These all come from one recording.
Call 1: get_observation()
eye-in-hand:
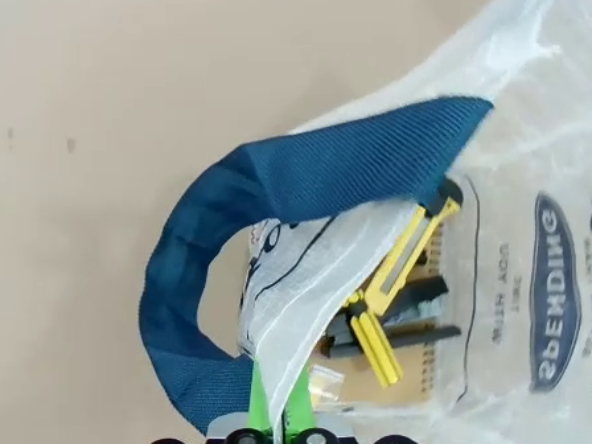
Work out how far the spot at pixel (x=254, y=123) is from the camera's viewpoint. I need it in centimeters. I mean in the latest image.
40.9 cm
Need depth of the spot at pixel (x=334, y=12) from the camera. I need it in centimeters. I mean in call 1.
43.4 cm
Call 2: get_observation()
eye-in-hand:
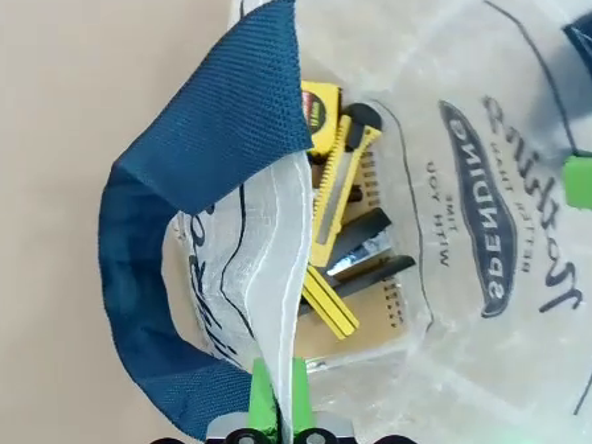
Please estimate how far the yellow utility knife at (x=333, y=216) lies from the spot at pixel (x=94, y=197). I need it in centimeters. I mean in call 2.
19.1 cm
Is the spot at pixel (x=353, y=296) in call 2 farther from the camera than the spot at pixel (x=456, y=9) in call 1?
no
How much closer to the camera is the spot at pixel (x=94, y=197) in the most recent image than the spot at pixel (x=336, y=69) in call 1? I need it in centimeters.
6.9 cm
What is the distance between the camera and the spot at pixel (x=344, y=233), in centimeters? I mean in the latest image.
38.4 cm
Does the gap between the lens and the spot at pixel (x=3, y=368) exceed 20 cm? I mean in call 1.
yes
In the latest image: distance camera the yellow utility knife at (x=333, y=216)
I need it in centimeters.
36.5 cm
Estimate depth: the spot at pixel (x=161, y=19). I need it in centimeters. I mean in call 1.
39.5 cm
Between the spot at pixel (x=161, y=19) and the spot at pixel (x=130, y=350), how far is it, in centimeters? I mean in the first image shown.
29.2 cm
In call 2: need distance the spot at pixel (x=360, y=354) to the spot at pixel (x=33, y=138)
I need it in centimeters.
33.2 cm
